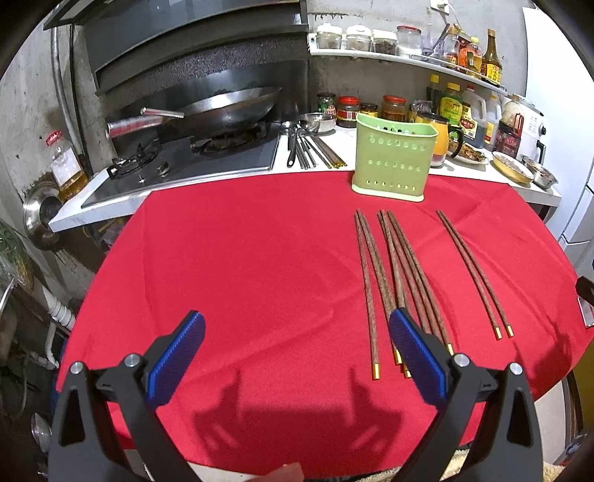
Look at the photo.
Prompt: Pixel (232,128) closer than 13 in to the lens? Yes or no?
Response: No.

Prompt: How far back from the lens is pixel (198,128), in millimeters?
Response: 482 mm.

